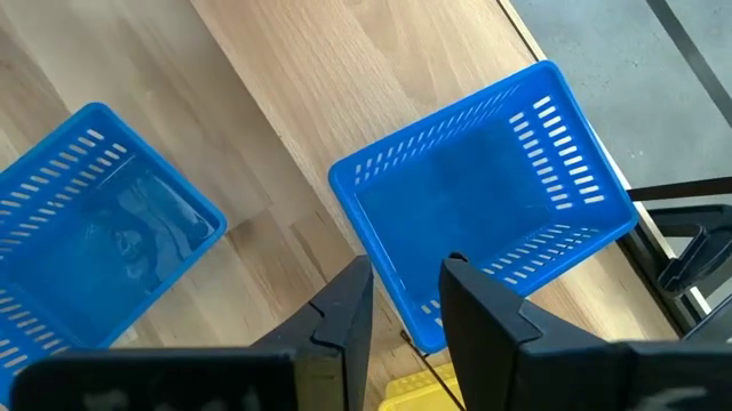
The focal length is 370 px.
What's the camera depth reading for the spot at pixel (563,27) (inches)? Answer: 50.9 in.
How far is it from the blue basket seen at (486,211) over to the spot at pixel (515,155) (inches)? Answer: 1.8 in.
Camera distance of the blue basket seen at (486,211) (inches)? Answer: 10.7 in.
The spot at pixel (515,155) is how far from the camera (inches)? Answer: 10.7 in.
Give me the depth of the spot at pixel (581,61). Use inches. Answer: 50.9 in.
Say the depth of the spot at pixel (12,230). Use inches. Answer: 9.5 in.
